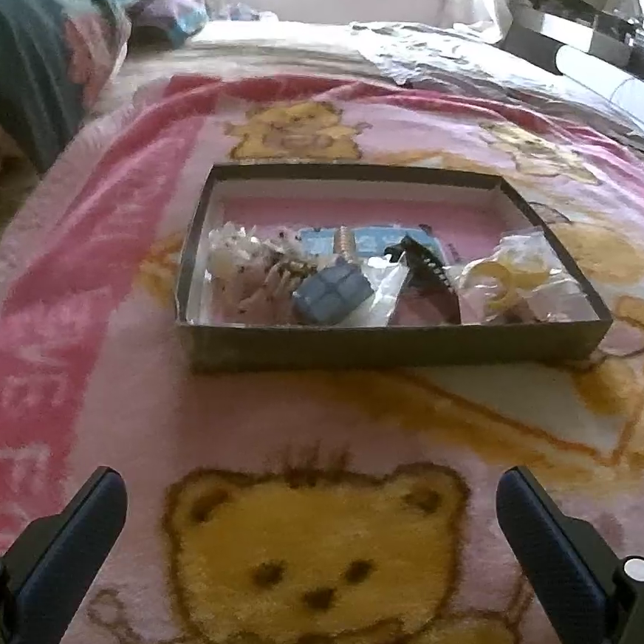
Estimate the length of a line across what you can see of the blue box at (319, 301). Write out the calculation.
True size: about 5.0 cm
Endpoints: (295, 317), (364, 275)
Size in pixels = sqrt((364 - 295)^2 + (317 - 275)^2) = 81 px
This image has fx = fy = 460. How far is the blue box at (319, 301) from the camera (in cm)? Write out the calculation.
Distance = focal length * true size / size in pixels = 460 * 5.0 / 81 = 28.4 cm
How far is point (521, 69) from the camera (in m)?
1.179
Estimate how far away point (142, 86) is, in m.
0.601
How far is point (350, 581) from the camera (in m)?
0.190
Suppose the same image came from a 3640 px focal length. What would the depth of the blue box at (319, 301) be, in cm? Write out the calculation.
Distance = focal length * true size / size in pixels = 3640 * 5.0 / 81 = 224.7 cm
